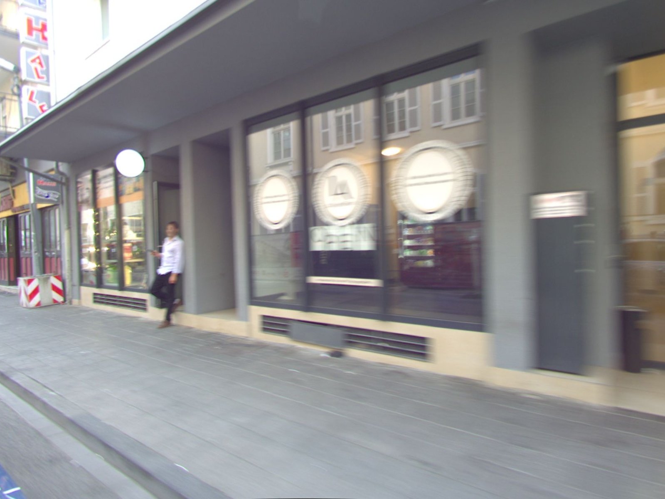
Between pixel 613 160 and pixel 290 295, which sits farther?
pixel 290 295

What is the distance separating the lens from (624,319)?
3.95 meters

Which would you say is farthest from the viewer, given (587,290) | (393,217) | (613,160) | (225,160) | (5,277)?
(5,277)

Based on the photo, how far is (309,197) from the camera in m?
5.29

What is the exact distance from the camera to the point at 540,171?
12.7 ft

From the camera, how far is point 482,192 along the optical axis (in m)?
4.04

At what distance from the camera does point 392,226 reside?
4.65m

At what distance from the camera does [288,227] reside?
5.59 m

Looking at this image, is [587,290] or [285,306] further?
[285,306]

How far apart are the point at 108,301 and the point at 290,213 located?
6451 mm

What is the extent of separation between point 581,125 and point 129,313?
827cm

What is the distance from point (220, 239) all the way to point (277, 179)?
2.15 m

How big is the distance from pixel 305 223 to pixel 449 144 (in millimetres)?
2017

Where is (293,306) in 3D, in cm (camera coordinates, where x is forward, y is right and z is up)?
(667, -64, -90)

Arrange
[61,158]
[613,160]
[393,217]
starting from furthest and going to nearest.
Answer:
[61,158], [393,217], [613,160]

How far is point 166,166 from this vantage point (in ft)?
25.9

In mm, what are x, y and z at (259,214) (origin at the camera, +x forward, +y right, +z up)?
(5910, -1056, 483)

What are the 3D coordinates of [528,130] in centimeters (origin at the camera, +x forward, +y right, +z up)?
(373, 170, 100)

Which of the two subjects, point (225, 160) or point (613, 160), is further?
point (225, 160)

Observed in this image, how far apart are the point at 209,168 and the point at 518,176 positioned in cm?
504

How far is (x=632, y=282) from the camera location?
13.5ft

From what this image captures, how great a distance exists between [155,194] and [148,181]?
1.22 feet

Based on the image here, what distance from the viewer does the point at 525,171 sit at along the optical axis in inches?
147
